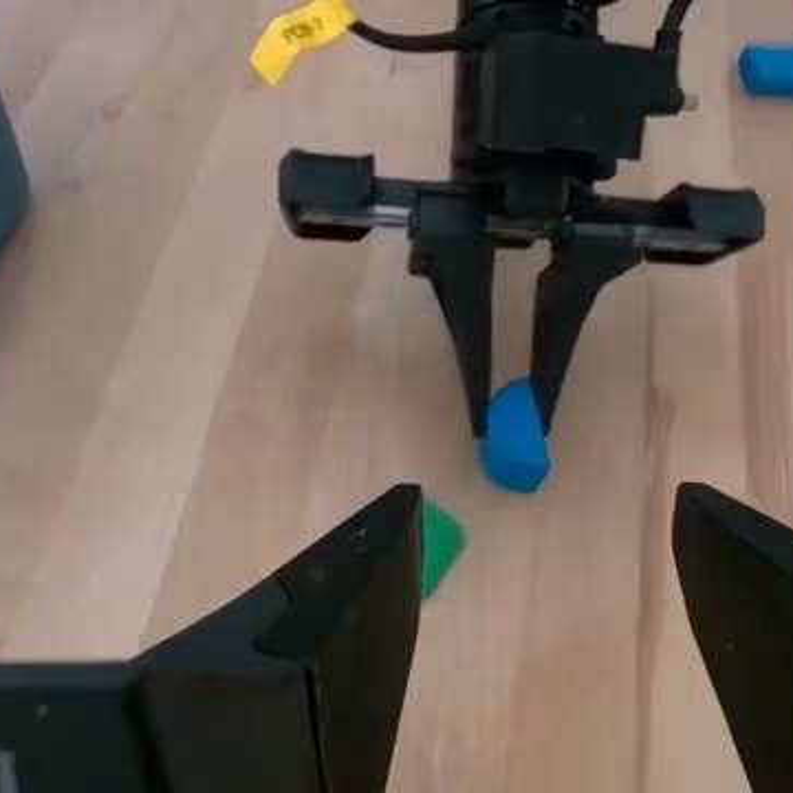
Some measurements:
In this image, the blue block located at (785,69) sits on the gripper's right.
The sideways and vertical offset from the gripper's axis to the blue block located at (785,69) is 6.8 in right and 3.9 in up.
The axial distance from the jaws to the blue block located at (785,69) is 14.6 in.
